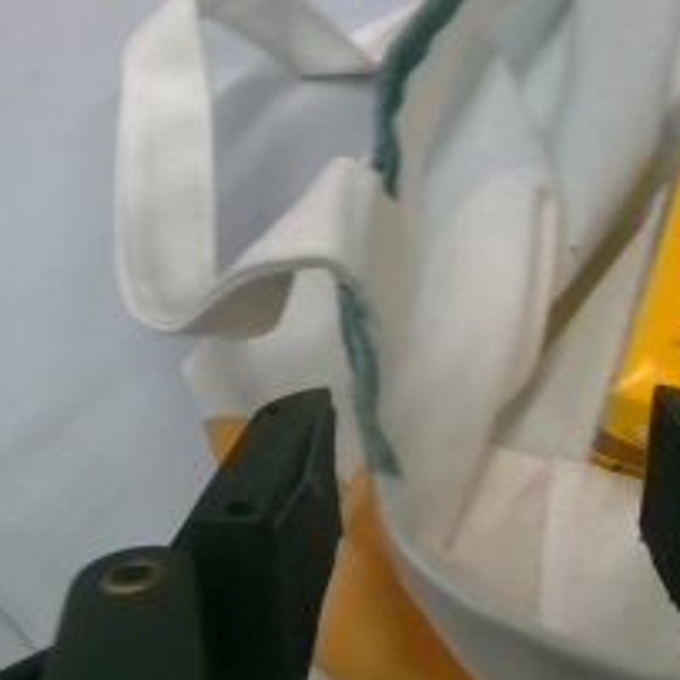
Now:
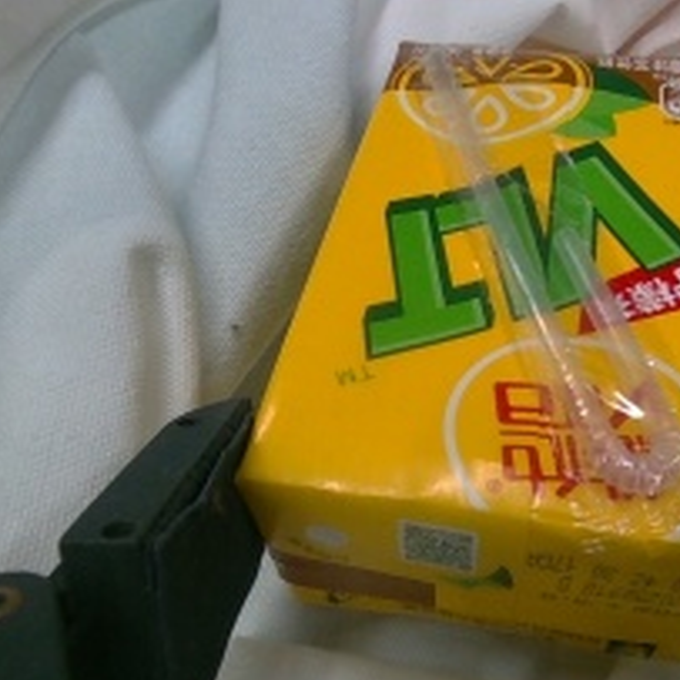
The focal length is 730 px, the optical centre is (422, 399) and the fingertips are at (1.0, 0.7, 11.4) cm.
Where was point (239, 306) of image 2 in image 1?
[578, 234]
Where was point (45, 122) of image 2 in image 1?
[471, 87]
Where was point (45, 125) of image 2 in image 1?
[471, 89]
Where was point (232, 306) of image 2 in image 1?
[574, 234]
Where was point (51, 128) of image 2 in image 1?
[477, 93]
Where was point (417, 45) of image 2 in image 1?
out of view
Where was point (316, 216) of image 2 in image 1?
[633, 175]
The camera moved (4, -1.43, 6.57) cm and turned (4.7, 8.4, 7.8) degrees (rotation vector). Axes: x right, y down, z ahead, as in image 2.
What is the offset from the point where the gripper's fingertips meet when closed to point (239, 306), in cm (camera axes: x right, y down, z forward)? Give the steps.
In image 1: (578, 234)
Lens distortion: small
Without the rotation = (578, 234) rotated by (-4.7, -8.4, -7.8) degrees = (449, 286)
Parallax in x = 449 - 239 = 210 px
Pixels from centre = 449 - 422 = 27 px
Depth = (focal length * move right - pixels from centre * move ahead) / parallax = (730 * 4 - 27 * 6.57) / 210 = (2920 - 177.39) / 210 = 2742.61 / 210 = 13.1 cm
Right of the camera = (x - centre x) * depth / focal length = (239 - 422) * 13.1 / 730 = -3.3 cm
Down from the camera = (y - centre y) * depth / focal length = (306 - 399) * 13.1 / 730 = -1.7 cm
Offset = (right, down, depth) - fingertips = (-3.3, -1.7, 13.1) - (1.0, 0.7, 11.4) = (-4.3, -2.4, 1.7) cm
Is that point where the fingertips would close? no
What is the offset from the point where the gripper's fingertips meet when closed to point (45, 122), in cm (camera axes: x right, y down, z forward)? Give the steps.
In image 1: (471, 87)
Lens distortion: small
Without the rotation = (471, 87) rotated by (-4.7, -8.4, -7.8) degrees = (326, 158)
Parallax in x = 326 - 45 = 281 px
Pixels from centre = 326 - 422 = -96 px
Depth = (focal length * move right - pixels from centre * move ahead) / parallax = (730 * 4 - (-96) * 6.57) / 281 = (2920 - (-630.72)) / 281 = 3550.72 / 281 = 12.6 cm
Right of the camera = (x - centre x) * depth / focal length = (45 - 422) * 12.6 / 730 = -6.5 cm
Down from the camera = (y - centre y) * depth / focal length = (122 - 399) * 12.6 / 730 = -4.8 cm
Offset = (right, down, depth) - fingertips = (-6.5, -4.8, 12.6) - (1.0, 0.7, 11.4) = (-7.5, -5.5, 1.2) cm
Is that point where the fingertips would close? no
